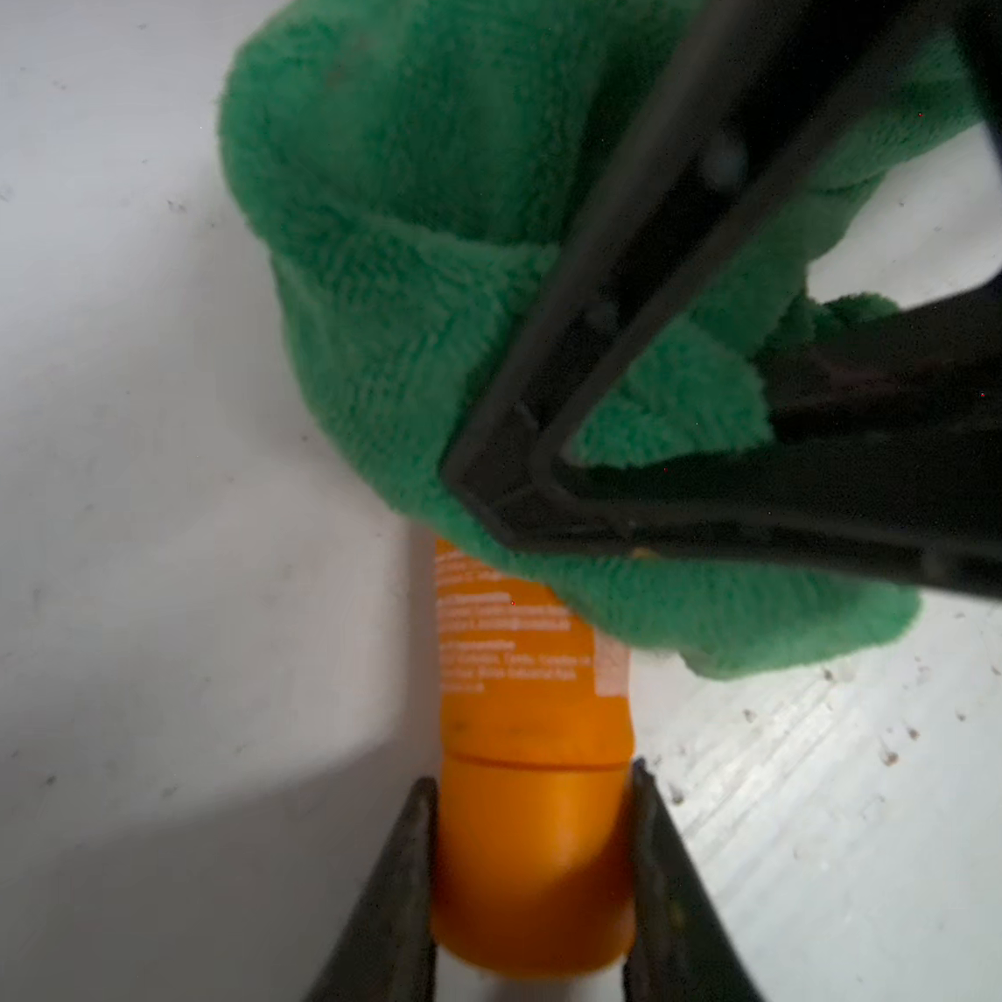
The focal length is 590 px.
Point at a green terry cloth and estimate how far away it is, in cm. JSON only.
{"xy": [431, 102], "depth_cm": 7.4}
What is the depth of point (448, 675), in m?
0.091
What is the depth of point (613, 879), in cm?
8.2
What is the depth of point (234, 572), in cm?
10.2
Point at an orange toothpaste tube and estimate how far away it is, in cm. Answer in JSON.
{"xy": [531, 912], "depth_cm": 7.8}
